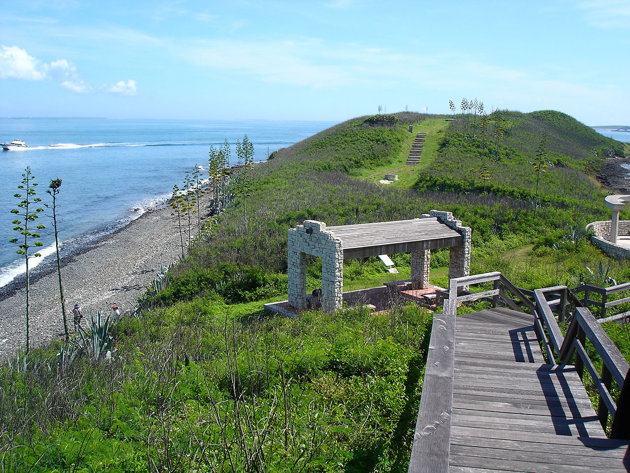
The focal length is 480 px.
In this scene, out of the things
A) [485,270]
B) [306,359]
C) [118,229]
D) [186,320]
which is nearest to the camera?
[306,359]

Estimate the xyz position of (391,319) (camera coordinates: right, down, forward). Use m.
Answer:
(1.72, 1.88, 10.89)

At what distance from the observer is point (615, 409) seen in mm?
4406

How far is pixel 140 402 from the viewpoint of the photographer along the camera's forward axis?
22.3 feet

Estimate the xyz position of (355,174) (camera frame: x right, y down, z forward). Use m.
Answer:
(3.46, -5.26, 41.03)

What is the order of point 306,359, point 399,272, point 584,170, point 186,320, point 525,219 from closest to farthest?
point 306,359, point 186,320, point 399,272, point 525,219, point 584,170

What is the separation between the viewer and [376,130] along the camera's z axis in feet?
173

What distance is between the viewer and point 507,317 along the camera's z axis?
849 centimetres

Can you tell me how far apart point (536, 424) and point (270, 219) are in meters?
22.7

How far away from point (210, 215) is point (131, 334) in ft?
81.0

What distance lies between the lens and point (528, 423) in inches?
183

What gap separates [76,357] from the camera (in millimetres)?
11320

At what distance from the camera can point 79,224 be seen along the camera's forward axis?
40438 millimetres

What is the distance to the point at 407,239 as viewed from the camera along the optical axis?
1599 centimetres

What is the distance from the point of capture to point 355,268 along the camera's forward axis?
69.0 ft

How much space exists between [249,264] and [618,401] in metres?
17.5

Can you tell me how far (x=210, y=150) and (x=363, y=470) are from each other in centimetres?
2928

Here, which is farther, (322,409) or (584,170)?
(584,170)

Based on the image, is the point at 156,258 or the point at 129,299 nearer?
the point at 129,299

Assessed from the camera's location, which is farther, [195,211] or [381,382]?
[195,211]

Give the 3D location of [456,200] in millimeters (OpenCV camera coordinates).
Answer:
(8844, -2253, 29984)

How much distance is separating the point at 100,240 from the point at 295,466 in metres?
33.2

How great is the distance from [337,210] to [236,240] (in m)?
6.65
